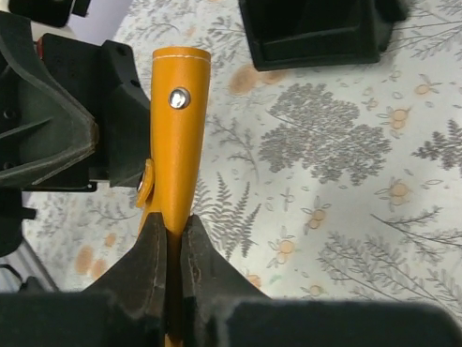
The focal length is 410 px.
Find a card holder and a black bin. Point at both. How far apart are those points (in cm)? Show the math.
Card holder: pixel (179, 132), depth: about 12.3 cm
Black bin: pixel (317, 15), depth: about 40.0 cm
Offset in the image plane: about 20.0 cm
Depth offset = 40.0 - 12.3 = 27.7 cm
Straight-line distance = sqrt(offset in the image plane^2 + depth offset^2) = sqrt(20.0^2 + 27.7^2) = 34.2 cm
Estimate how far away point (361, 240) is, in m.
0.289
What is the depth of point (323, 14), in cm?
39.4
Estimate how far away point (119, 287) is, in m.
0.081
